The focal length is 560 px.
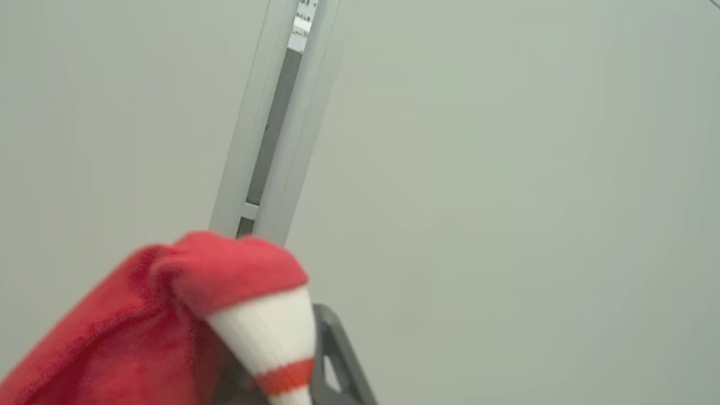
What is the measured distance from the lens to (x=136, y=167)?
52.6cm

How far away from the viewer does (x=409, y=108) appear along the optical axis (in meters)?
0.675

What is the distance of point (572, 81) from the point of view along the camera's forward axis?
31.53 inches

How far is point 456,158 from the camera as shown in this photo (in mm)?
716

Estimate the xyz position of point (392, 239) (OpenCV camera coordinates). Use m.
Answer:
(0.038, 0.046, 0.681)

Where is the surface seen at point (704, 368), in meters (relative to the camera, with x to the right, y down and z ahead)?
(0.594, 0.291, 1.027)

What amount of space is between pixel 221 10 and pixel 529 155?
433 mm

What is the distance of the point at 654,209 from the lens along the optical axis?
913 millimetres

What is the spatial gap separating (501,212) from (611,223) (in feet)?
0.685

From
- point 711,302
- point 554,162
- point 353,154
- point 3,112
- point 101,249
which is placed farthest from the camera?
point 711,302

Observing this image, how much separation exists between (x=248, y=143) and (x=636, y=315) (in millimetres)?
681

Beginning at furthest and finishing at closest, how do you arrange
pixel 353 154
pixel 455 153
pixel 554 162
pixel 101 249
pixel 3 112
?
pixel 554 162 > pixel 455 153 > pixel 353 154 > pixel 101 249 > pixel 3 112

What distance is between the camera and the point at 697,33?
92.4 cm

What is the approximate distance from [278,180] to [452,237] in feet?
0.803

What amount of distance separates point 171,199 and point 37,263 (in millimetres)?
143

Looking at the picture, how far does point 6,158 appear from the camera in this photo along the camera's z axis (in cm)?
46.4

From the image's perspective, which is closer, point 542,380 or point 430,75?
point 430,75

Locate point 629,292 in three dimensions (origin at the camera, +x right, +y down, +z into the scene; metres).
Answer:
(0.407, 0.142, 0.908)

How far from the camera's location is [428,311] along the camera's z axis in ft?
2.359

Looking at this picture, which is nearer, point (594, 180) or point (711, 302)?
point (594, 180)

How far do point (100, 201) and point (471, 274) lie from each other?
465mm

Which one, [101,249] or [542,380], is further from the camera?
[542,380]

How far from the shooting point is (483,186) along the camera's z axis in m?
0.741
